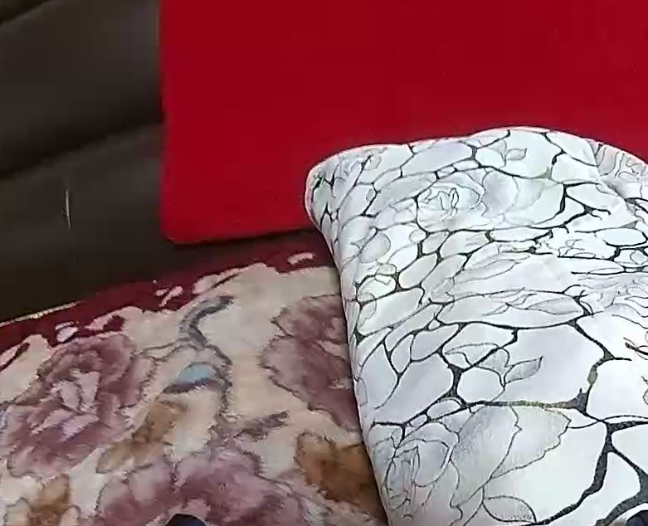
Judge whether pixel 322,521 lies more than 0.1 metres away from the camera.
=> yes
